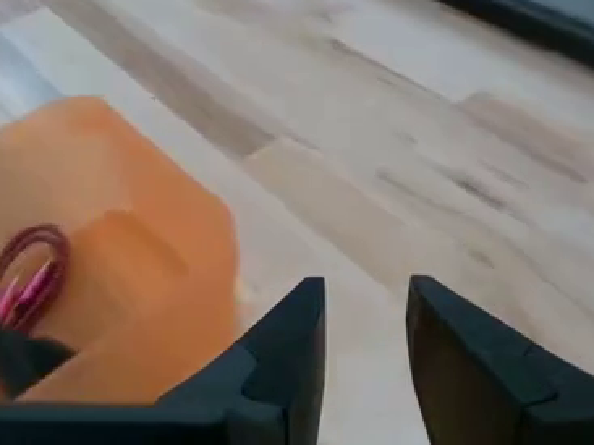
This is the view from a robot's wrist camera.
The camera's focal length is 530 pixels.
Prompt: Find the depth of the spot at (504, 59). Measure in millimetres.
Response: around 362 millimetres

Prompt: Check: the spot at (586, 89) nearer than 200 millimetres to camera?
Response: no

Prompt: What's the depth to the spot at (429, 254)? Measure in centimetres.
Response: around 26.0 centimetres

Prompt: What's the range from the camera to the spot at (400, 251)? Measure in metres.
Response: around 0.263 metres

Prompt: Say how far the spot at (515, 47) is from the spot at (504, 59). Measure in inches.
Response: around 0.7 inches

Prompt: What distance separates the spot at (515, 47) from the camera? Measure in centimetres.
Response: around 36.9 centimetres

